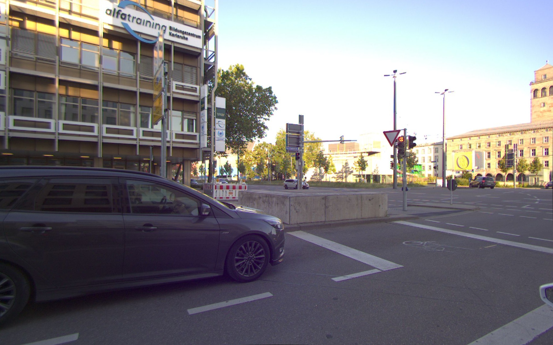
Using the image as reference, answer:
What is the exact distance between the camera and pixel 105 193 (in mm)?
3118

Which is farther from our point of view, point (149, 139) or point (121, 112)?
point (121, 112)

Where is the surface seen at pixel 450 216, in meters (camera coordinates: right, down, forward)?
(6.11, 1.42, 10.10)

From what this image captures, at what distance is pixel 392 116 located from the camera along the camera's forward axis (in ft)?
120

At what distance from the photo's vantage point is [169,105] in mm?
23557

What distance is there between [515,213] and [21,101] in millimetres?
33208

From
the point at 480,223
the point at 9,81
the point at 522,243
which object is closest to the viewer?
the point at 522,243

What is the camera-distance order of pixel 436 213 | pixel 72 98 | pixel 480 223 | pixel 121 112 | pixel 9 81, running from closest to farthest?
1. pixel 480 223
2. pixel 436 213
3. pixel 9 81
4. pixel 72 98
5. pixel 121 112

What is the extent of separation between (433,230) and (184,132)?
22.3 m

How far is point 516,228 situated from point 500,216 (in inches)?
91.3

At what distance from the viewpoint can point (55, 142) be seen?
1933 centimetres

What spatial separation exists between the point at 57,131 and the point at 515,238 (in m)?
25.7

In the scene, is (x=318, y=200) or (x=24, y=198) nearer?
(x=24, y=198)

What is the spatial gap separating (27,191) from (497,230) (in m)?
9.75

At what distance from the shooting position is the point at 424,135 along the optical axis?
4119cm

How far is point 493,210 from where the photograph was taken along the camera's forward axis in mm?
11772

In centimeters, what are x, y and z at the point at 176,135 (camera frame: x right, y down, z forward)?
(-894, -328, 2483)

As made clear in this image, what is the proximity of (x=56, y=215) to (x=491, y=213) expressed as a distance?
43.5 feet

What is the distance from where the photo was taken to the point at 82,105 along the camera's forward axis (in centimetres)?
2421

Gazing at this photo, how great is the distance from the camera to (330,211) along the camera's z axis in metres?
8.38

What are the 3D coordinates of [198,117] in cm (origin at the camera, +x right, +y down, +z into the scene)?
(-703, -482, 2483)

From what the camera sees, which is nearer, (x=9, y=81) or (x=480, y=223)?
(x=480, y=223)

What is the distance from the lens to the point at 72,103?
23574 millimetres
